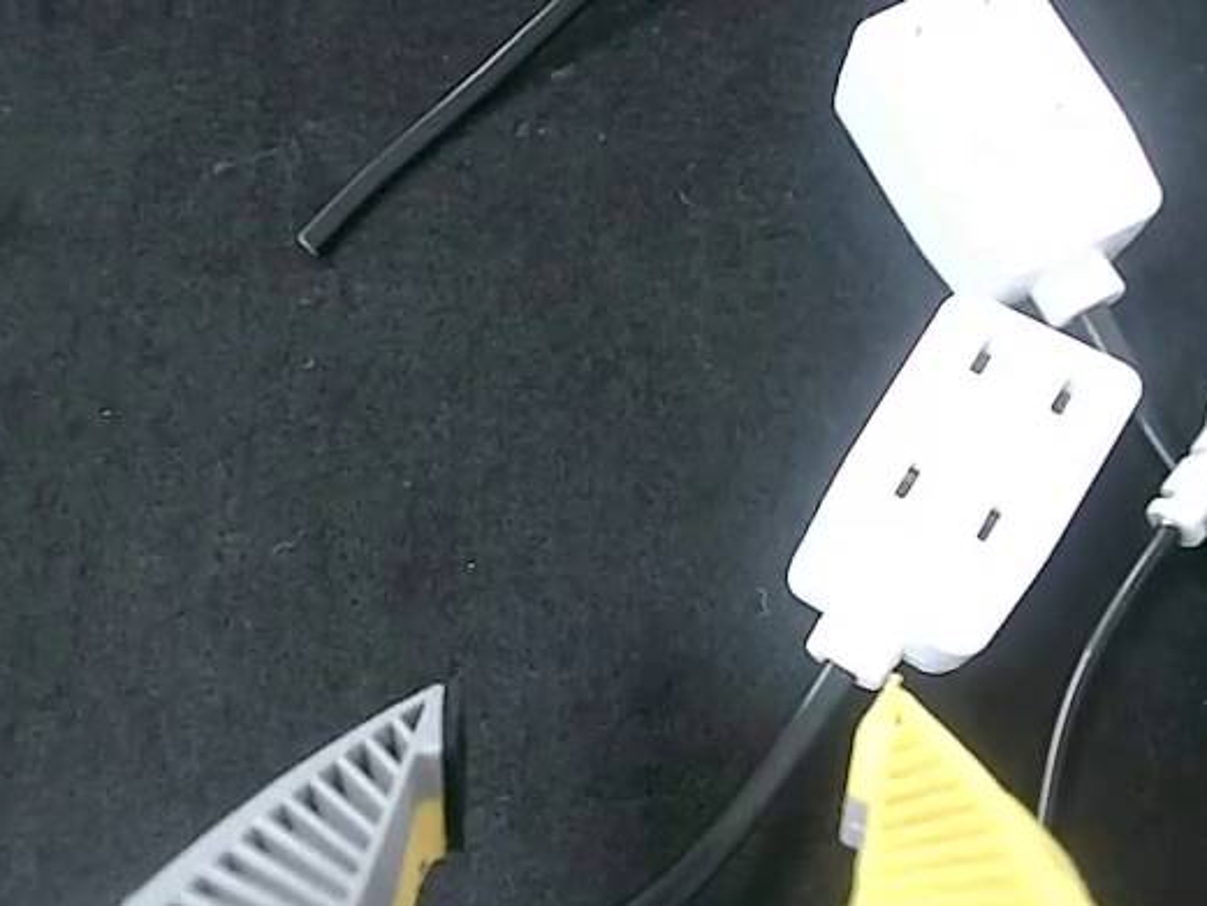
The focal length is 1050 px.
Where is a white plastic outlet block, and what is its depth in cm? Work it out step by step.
Position in the image: (967, 473)
Edge pixels: (851, 672), (1050, 330)
Span in pixels = √((1050 - 851)² + (672 - 330)²) = 396 px
True span ≈ 5.7 cm
Distance = focal length × true span / span in pixels = 1050 × 5.7 / 396 = 15.1 cm
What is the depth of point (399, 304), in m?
0.191
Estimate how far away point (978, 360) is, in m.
0.153
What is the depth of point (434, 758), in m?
0.115
